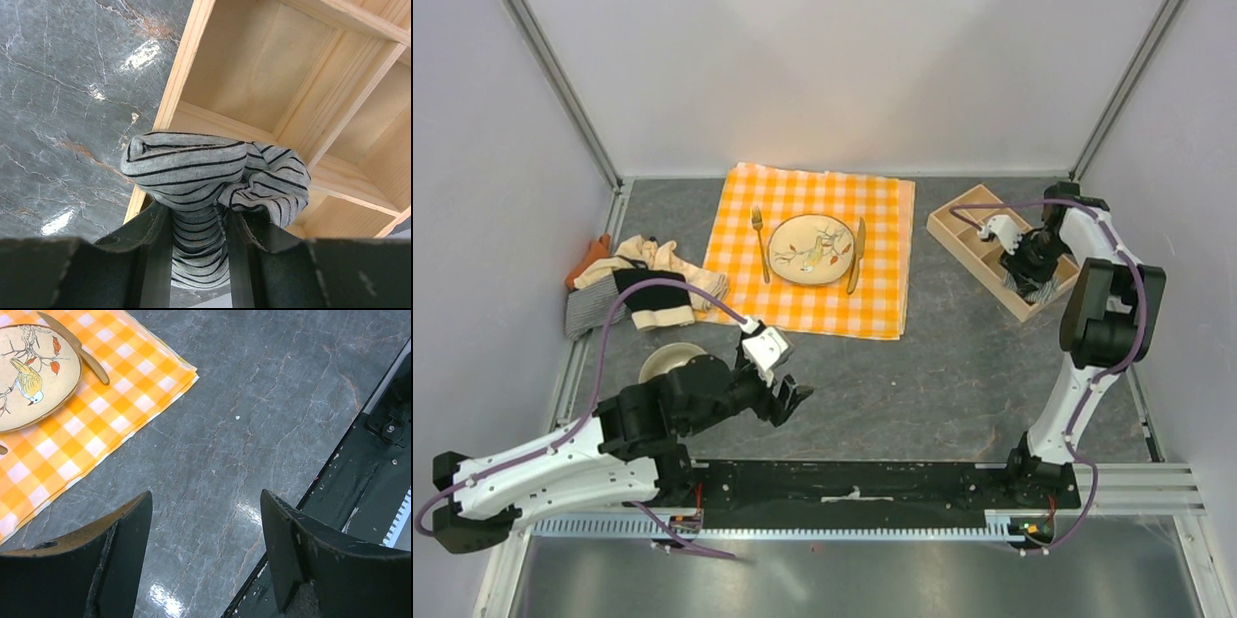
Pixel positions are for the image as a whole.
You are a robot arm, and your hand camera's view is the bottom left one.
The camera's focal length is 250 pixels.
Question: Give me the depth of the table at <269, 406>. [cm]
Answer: 41.0

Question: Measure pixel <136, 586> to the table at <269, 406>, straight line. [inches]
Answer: 14.1

